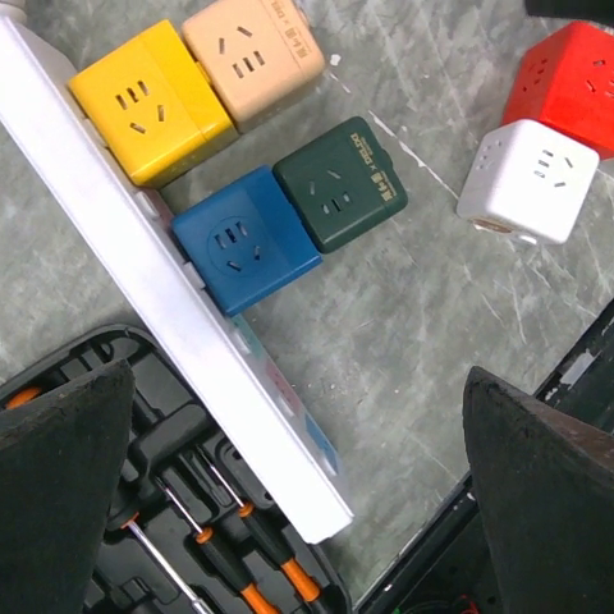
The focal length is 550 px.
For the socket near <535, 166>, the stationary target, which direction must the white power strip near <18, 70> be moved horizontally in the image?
Right
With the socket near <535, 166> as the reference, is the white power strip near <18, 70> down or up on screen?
Up
